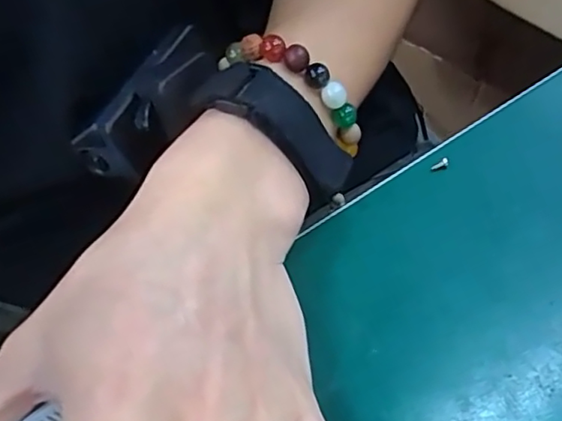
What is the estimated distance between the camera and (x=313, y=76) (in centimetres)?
23.4

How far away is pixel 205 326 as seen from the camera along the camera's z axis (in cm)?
17.6

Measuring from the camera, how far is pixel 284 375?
0.187m

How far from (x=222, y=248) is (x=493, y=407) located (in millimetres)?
110

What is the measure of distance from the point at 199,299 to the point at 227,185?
0.043m

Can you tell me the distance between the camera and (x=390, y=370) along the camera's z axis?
0.671ft

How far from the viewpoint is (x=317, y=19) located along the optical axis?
0.273 meters

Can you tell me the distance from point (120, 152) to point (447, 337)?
0.468ft

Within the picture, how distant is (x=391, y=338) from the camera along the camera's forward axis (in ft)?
0.688

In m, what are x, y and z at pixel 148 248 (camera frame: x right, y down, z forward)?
(-0.040, 0.013, 0.187)

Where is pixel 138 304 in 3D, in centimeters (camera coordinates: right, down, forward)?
(-4.0, 2.8, 17.3)

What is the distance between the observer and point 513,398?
0.629ft

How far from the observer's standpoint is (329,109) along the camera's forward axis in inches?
9.55

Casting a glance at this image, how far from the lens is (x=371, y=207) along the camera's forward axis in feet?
0.762

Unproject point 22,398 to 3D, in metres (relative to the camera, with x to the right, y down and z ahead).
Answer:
(-0.079, 0.060, 0.188)
